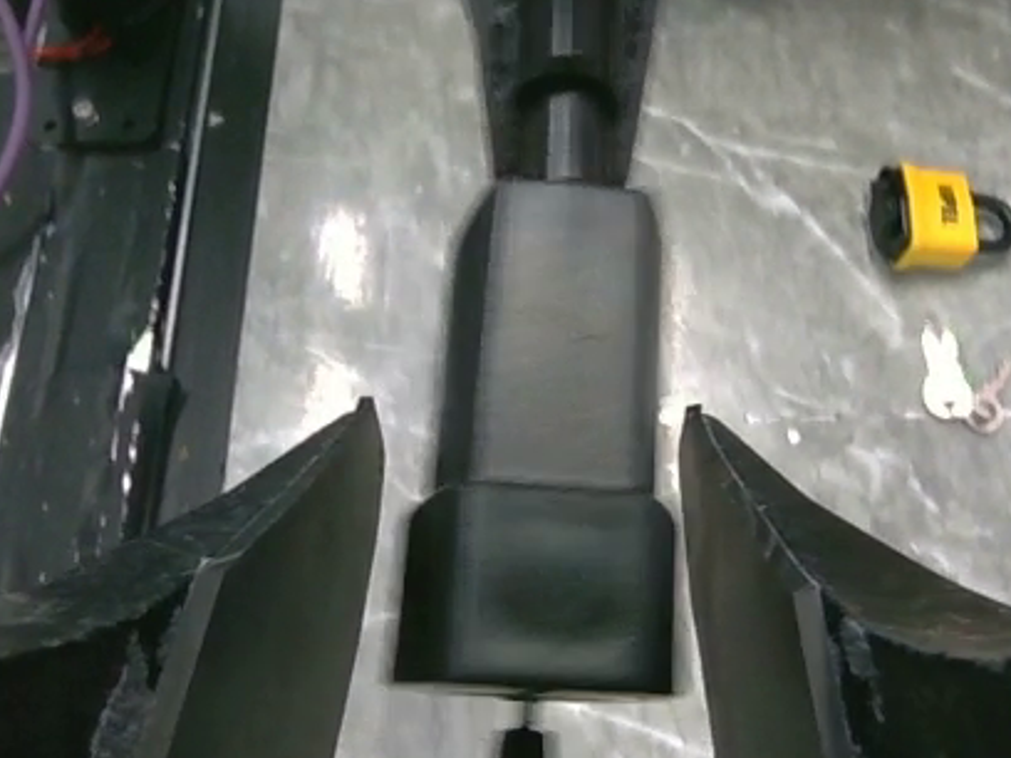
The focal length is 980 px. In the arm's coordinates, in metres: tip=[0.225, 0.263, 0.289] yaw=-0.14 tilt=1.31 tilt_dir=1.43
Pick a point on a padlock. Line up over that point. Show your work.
Padlock: at (930, 224)
Going straight down, the gripper lands at: (526, 439)
Offset right in the image ≈ 0.175 m
Offset up in the image ≈ 0.183 m
Image right, in the arm's axes = (cos(yaw), sin(yaw)) = (cos(-0.14), sin(-0.14)) = (0.990, -0.140)
Image up, in the arm's axes = (-sin(yaw), cos(yaw)) = (0.140, 0.990)
Move = offset right * image right + offset up * image up = 0.175 * (0.990, -0.140) + 0.183 * (0.140, 0.990) = (0.199, 0.157) m
Target = tip + move = (0.225, 0.263) + (0.199, 0.157) = (0.424, 0.420) m
Length of the move = sqrt(0.199^2 + 0.157^2) = 0.253 m
Lined up to begin with (within 0.02 m)? 0.253 >= 0.02, so no
